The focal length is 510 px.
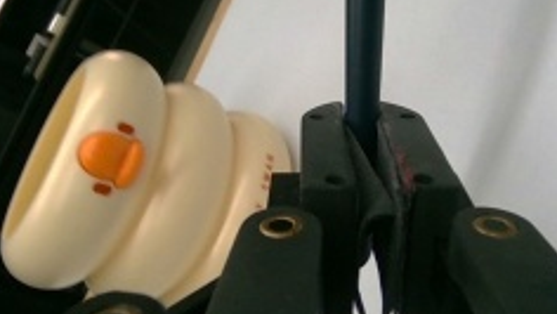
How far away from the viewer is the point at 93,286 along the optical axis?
0.216 meters

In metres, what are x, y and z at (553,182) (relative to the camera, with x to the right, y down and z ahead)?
(0.073, 0.007, 0.131)

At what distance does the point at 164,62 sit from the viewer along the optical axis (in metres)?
1.728

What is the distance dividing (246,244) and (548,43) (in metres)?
0.124

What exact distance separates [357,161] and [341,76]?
0.491 ft

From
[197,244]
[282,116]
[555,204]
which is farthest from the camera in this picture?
[282,116]

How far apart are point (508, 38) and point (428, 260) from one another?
11.2cm

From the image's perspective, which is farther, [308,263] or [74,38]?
[74,38]

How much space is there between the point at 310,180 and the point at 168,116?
0.445 feet

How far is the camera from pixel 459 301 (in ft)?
0.240

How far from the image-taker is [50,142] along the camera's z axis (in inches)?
9.80

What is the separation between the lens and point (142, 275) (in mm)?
204

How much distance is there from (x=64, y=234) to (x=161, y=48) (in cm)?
161.1

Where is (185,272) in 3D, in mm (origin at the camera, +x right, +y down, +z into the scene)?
(-37, 46, 211)

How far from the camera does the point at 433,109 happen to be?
17.9 cm

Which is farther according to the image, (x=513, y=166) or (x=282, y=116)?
(x=282, y=116)

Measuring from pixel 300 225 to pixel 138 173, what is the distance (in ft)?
0.406

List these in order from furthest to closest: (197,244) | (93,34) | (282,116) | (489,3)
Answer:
(93,34)
(282,116)
(197,244)
(489,3)

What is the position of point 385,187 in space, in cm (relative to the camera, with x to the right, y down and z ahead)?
(1.9, 0.5, 9.1)

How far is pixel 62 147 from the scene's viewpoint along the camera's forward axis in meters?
0.186

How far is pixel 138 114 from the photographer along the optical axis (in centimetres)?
19.2

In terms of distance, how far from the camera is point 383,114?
106mm

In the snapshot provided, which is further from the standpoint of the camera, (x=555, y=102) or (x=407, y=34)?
(x=407, y=34)
